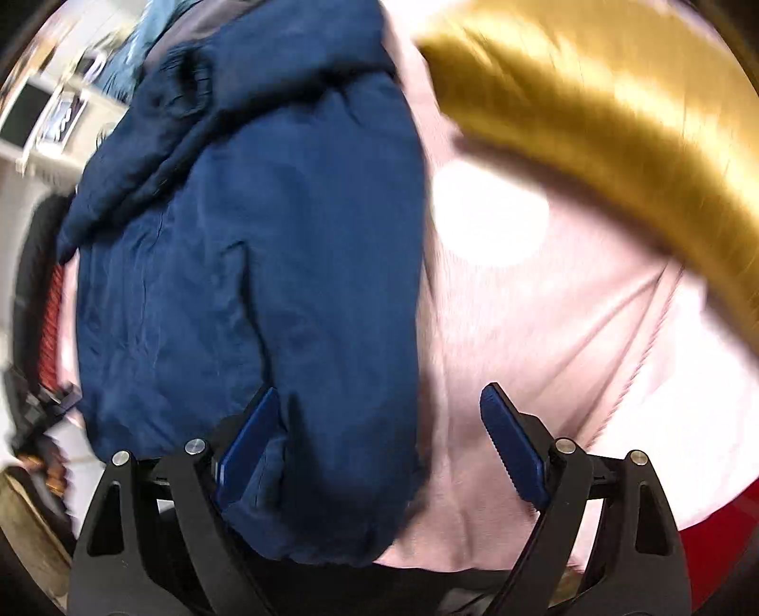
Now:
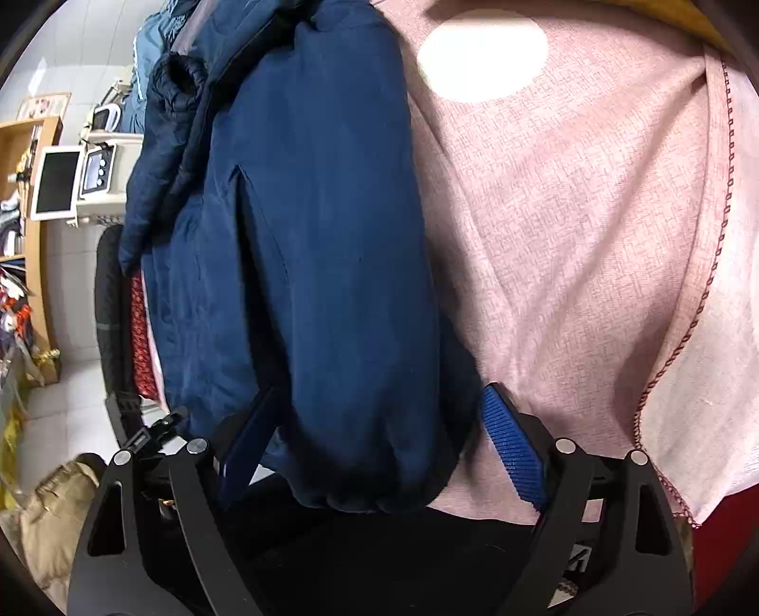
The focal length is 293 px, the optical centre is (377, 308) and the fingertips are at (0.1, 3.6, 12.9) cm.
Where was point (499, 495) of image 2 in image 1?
[425, 550]
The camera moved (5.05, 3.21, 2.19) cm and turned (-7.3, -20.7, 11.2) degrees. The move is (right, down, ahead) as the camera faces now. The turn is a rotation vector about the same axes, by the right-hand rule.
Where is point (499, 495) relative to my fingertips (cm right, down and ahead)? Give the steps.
In image 1: (425, 550)
Lens distortion: large, but it has little effect on this depth
Without the rotation = (425, 550) rotated by (7.3, 20.7, -11.2) degrees = (583, 500)
Shift in x = 583 - 499 = 84 px
Pixels from centre = 583 - 377 = 206 px
Depth = (focal length × move right - pixels from centre × move ahead) / shift = (293 × 5.05 - 206 × 2.19) / 84 = (1479.65 - 451.14) / 84 = 1028.51 / 84 = 12.2 cm
Right of the camera ≈ 6.5 cm
Down from the camera ≈ 9.9 cm
Offset = (right, down, depth) - fingertips = (6.5, 9.9, 12.2) - (0.1, 3.6, 12.9) = (6.4, 6.3, -0.7) cm
Is that point where the fingertips would close? no
